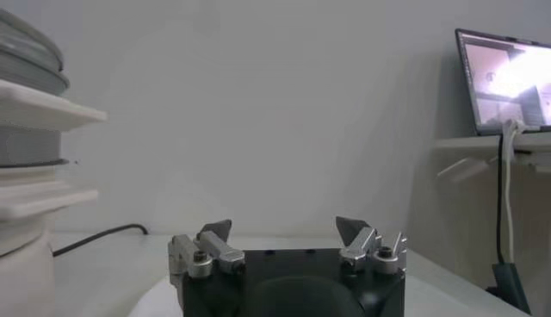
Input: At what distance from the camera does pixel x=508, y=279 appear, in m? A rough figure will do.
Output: From the lens, pixel x=508, y=279 is about 0.40 m away.
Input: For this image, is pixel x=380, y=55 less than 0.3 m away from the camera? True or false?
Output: False.
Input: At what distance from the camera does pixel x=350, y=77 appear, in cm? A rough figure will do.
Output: From the viewpoint of this photo, pixel x=350, y=77 is 61 cm away.
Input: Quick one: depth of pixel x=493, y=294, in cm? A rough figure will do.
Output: Pixel x=493, y=294 lies at roughly 41 cm from the camera.
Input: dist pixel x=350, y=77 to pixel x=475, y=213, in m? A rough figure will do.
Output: The real-world distance between pixel x=350, y=77 and pixel x=475, y=213 is approximately 0.45 m.
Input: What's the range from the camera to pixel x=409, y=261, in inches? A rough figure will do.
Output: Pixel x=409, y=261 has a depth from the camera of 19 in.
